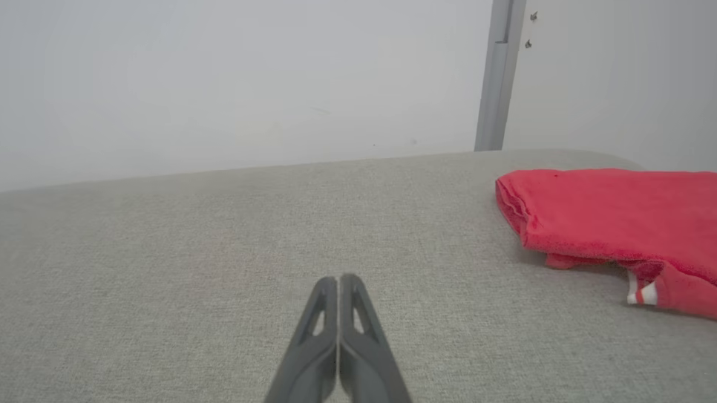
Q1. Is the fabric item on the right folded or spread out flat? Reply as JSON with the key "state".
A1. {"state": "folded"}

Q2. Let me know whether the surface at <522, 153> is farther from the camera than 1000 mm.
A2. no

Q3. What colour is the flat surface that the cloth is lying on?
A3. Light grey

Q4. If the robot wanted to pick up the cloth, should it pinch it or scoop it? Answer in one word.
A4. Pinch

